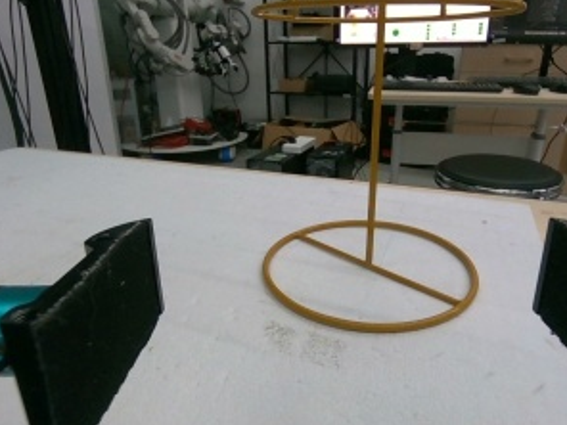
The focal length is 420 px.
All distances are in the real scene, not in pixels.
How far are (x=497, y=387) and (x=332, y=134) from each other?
2531mm

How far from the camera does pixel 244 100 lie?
11.953ft

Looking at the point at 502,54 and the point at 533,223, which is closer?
the point at 533,223

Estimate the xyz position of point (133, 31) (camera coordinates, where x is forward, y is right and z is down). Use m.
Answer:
(2.885, -1.025, -1.239)

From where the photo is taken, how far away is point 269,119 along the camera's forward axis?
10.907ft

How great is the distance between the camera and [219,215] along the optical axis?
0.421m

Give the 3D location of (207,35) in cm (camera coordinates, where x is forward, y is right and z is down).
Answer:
(303.9, -54.5, -128.5)

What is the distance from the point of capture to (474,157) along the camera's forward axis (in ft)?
3.885

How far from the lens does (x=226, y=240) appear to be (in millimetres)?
367

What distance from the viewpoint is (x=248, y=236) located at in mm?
374

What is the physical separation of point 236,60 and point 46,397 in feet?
12.110

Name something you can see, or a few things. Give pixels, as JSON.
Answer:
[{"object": "wire stand", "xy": [370, 272]}]

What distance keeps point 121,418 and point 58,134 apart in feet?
4.889

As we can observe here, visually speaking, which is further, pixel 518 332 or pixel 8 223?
pixel 8 223

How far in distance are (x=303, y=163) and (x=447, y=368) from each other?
1.658m

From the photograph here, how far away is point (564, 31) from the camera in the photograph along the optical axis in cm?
147.1

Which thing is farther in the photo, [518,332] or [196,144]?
[196,144]

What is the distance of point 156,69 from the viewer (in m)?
3.033
